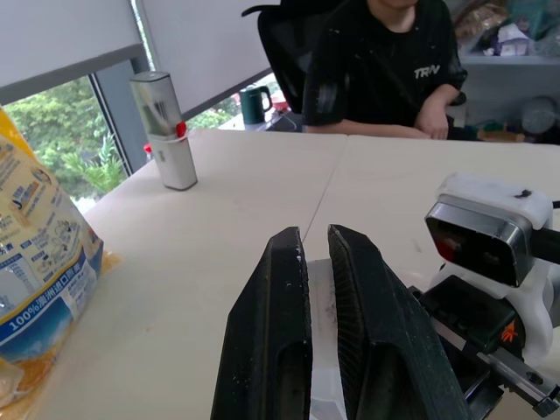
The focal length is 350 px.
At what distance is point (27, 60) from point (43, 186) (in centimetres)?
48.3

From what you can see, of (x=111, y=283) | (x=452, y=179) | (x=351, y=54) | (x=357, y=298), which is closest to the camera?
(x=357, y=298)

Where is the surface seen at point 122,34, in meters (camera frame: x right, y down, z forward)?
(-0.394, -0.442, 0.859)

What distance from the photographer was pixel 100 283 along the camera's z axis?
1.399 ft

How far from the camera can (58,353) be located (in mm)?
323

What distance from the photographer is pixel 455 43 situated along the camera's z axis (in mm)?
940

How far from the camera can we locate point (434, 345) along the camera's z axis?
0.062 meters

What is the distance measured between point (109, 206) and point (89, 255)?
0.197 m

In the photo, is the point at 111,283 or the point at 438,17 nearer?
the point at 111,283

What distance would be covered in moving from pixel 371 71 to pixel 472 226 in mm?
832

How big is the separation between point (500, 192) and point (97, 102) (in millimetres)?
1098

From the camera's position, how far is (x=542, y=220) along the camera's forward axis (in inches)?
6.29

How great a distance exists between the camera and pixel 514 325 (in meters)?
0.186

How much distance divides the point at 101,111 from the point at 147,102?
61.7 centimetres

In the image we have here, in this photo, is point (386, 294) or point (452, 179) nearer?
point (386, 294)

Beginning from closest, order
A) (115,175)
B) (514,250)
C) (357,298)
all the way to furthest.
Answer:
(357,298), (514,250), (115,175)

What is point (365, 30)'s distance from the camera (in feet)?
2.830

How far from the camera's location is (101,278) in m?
0.433

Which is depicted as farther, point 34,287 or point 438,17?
point 438,17

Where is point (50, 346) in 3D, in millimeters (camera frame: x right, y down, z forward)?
(-205, 122, 306)

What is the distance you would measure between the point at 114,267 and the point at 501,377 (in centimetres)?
42.8

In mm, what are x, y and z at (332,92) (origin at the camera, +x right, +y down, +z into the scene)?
(140, -309, 901)

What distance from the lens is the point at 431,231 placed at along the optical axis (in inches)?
7.52
